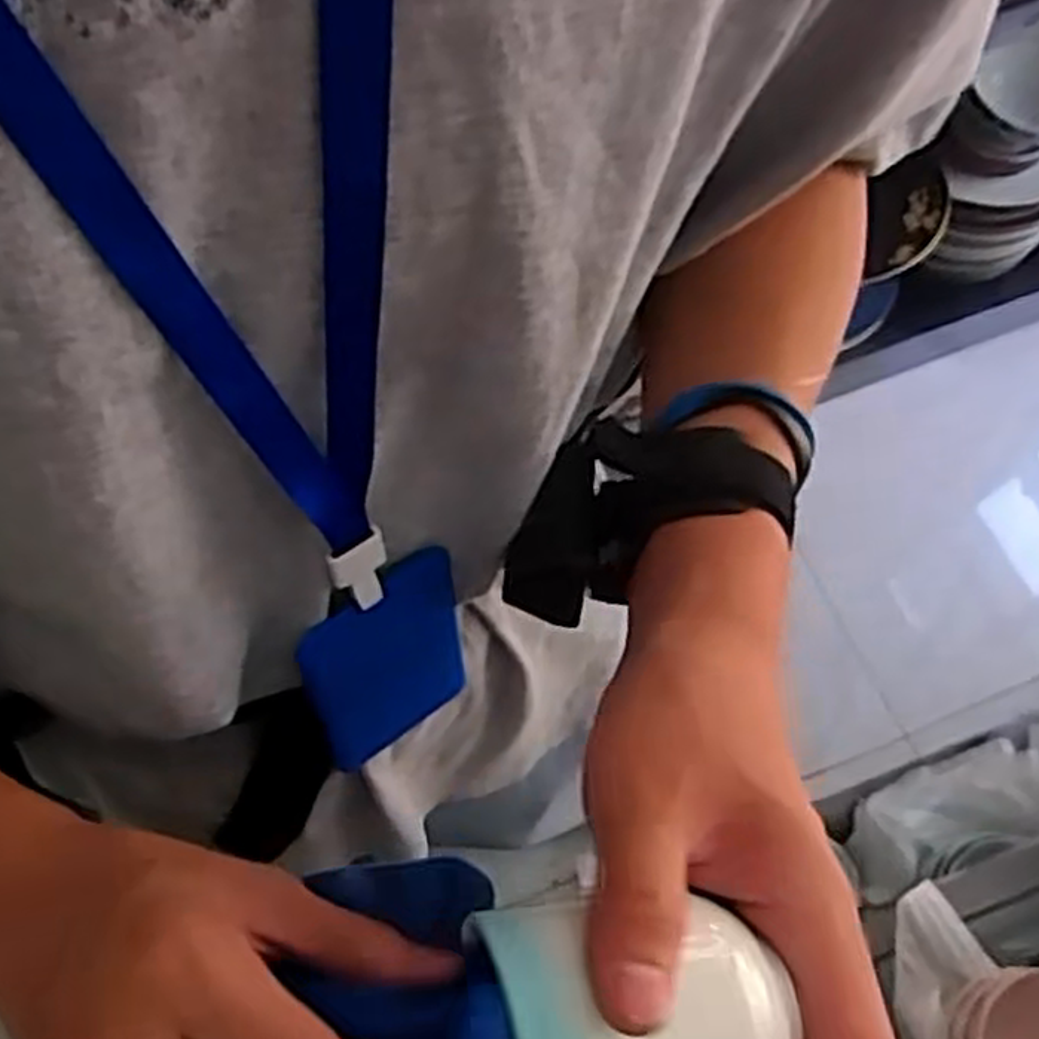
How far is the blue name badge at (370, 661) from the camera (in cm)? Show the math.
Opposite edges: (439, 549), (343, 770)
Real size ~ 9.7 cm
Size in pixels = sqrt((439 - 343)**2 + (770 - 549)**2) = 241 px
Focal length ~ 1060 px
Distance = focal length * real size / size in pixels = 1060 * 9.7 / 241 = 42.7 cm
